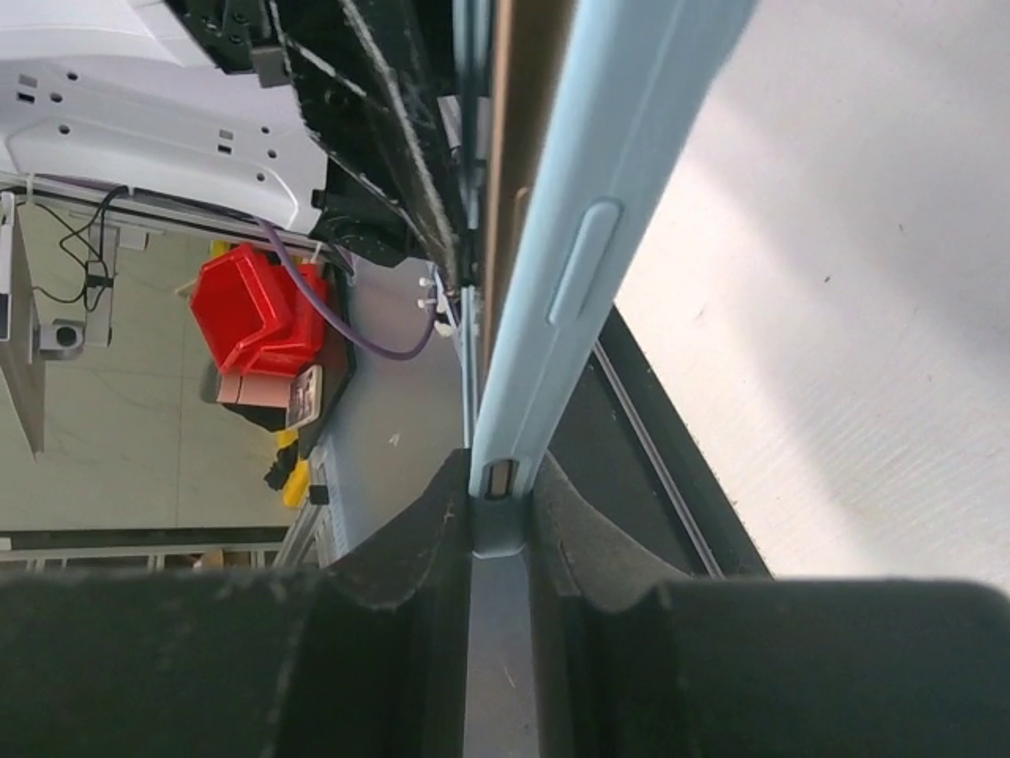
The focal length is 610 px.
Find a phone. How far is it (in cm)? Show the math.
Location: (306, 387)
Endpoints: (303, 426), (305, 371)
Span in the image = √((305 - 303)² + (426 - 371)²) = 55 px
True span ≈ 7.9 cm
Distance from the camera = focal length × true span / span in the image = 610 × 7.9 / 55 = 87.6 cm
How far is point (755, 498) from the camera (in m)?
0.28
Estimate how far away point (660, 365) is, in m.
0.34
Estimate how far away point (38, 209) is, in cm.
69.9
